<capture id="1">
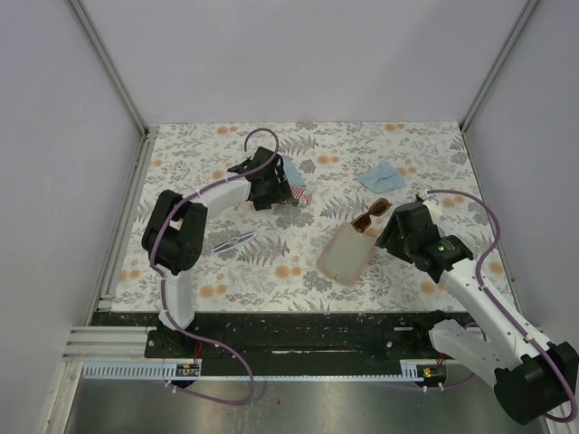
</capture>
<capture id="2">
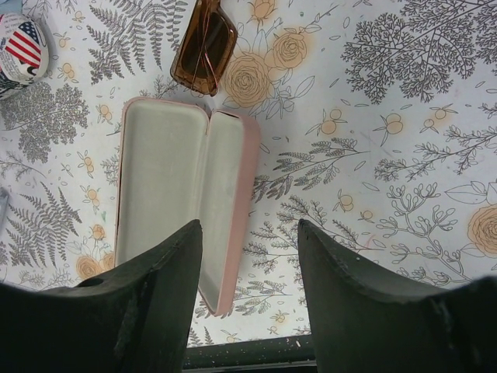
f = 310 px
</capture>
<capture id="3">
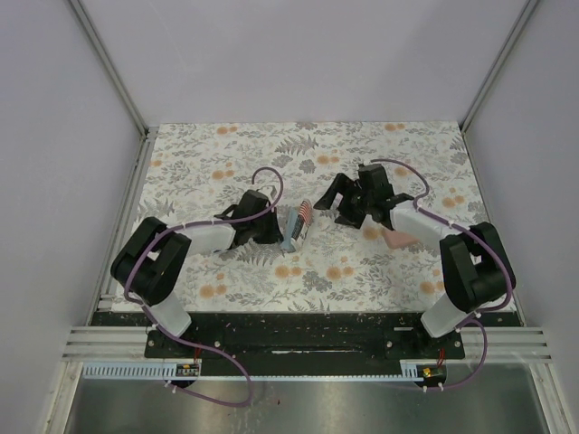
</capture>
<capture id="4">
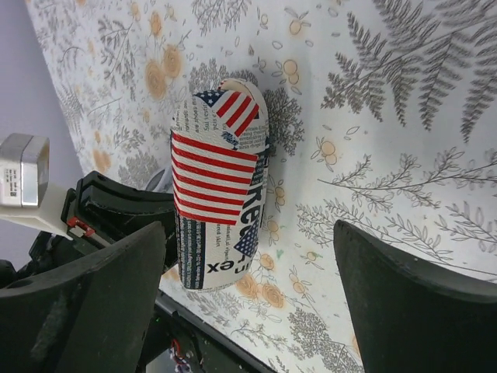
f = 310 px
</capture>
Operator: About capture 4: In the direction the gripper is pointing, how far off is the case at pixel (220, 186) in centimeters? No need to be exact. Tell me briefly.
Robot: About 5 centimetres, forward only.
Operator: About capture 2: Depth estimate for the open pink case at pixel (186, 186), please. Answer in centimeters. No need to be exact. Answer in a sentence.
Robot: That's 29 centimetres.
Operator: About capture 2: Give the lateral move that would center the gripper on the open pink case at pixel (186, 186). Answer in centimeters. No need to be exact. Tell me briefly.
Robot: Something like 6 centimetres to the left.
